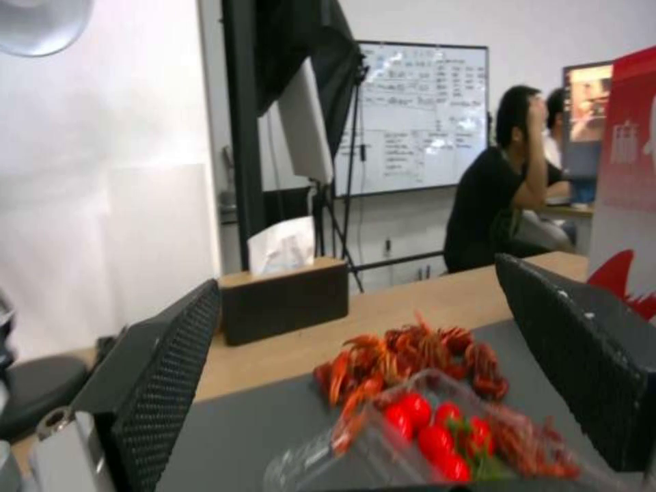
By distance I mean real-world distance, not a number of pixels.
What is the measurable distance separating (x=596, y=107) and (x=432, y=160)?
1452 mm

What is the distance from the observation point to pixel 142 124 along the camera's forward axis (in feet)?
1.853

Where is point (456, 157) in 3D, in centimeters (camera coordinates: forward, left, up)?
(280.6, -110.3, 57.8)

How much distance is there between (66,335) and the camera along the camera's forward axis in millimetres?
559

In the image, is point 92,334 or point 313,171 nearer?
point 92,334

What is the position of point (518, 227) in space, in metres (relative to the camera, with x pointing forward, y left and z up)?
(1.770, -1.032, 0.085)

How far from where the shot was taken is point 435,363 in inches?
15.85

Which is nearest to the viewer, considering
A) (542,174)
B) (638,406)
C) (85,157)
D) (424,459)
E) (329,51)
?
(638,406)

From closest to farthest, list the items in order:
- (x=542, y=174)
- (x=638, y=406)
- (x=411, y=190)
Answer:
1. (x=638, y=406)
2. (x=542, y=174)
3. (x=411, y=190)

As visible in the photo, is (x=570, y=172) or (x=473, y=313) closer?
(x=473, y=313)

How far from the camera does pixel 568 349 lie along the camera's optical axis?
86 millimetres

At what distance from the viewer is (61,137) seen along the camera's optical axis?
53.4 centimetres

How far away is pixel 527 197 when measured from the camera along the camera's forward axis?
5.338ft

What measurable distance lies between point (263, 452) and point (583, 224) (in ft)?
5.358

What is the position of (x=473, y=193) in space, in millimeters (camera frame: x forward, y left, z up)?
(1818, -805, 228)

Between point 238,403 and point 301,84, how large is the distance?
0.963 meters

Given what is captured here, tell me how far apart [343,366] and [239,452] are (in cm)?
12.9

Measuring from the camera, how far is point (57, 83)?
522 mm

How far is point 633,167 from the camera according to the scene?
1.406 feet

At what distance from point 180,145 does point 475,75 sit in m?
2.805

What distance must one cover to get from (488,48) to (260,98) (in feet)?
8.452

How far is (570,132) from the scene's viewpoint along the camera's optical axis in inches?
52.87

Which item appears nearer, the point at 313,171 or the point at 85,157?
the point at 85,157
